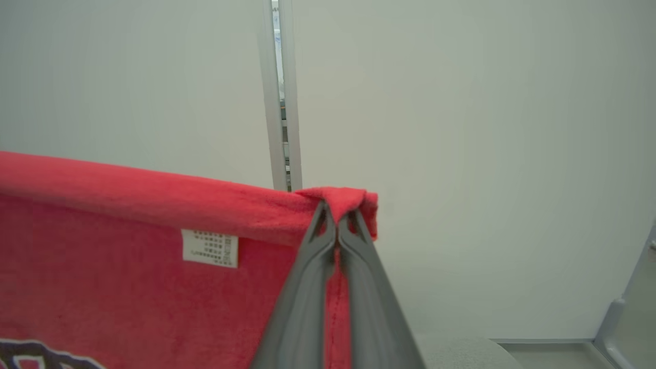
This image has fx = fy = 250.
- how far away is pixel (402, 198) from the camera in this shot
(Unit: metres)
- 0.691 m
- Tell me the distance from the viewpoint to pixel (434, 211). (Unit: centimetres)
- 69.9 cm
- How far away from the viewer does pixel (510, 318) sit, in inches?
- 31.1 in
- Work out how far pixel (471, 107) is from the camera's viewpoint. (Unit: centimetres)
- 61.7 cm
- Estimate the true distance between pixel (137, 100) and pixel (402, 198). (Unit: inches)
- 29.1 in
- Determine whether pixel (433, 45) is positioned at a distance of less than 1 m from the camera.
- yes
